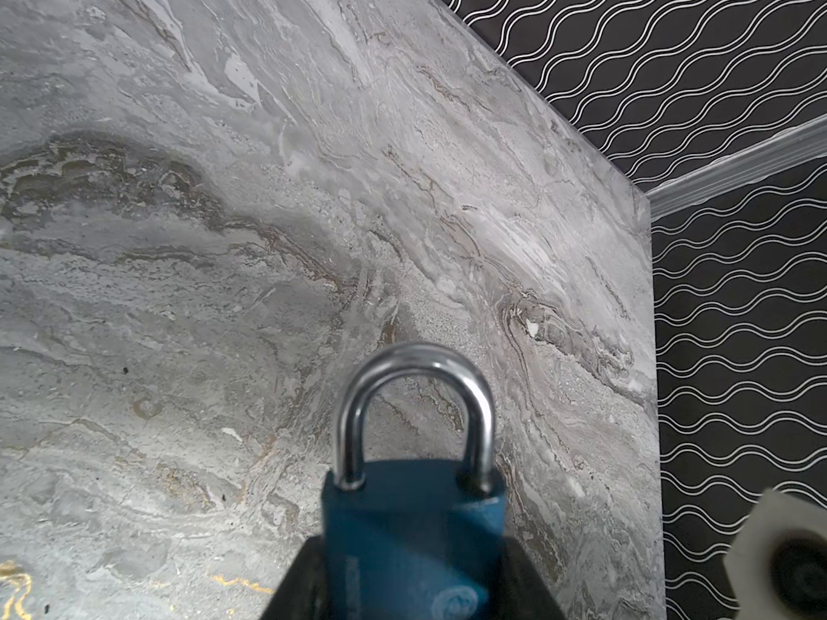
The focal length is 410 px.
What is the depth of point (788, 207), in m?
0.59
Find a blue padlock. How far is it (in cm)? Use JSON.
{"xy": [415, 515], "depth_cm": 7.9}
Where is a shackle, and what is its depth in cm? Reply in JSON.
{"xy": [407, 358], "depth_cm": 8.2}
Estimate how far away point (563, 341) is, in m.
0.50
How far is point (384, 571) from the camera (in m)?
0.08
